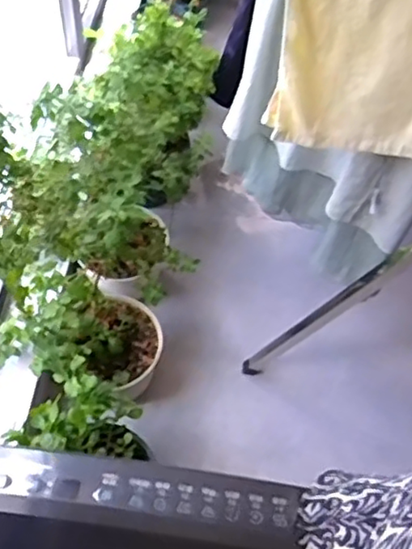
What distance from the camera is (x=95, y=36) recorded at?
1816mm

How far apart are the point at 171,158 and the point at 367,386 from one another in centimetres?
71.8

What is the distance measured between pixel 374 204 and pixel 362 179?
0.07 metres

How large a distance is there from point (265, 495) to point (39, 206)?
607 mm

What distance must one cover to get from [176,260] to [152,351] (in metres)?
0.20

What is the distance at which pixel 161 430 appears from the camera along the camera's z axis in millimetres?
1488

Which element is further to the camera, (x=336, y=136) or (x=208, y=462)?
(x=208, y=462)

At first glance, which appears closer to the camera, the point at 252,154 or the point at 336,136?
the point at 336,136

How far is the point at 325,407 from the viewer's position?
61.78 inches

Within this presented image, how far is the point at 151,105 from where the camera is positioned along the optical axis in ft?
4.86

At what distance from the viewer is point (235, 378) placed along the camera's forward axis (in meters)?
1.56

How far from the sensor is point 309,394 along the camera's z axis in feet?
5.18

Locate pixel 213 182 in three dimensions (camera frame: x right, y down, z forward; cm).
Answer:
(2.0, -28.5, 195.5)

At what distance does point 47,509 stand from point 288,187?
897 mm

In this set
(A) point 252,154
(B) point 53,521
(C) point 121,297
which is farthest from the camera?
(C) point 121,297

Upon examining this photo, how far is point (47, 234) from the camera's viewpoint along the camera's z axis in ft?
3.25

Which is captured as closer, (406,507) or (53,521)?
(406,507)

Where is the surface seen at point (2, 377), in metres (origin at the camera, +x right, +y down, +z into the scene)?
(-0.419, 0.209, 1.324)

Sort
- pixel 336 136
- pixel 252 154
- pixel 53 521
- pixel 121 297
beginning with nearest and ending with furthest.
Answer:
pixel 53 521 < pixel 336 136 < pixel 252 154 < pixel 121 297

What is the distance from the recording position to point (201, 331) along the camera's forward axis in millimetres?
1570

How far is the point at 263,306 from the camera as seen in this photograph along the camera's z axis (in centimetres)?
171.7

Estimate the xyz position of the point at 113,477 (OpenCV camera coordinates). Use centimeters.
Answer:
(-7.9, 17.0, 56.0)

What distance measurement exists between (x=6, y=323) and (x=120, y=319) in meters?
0.24
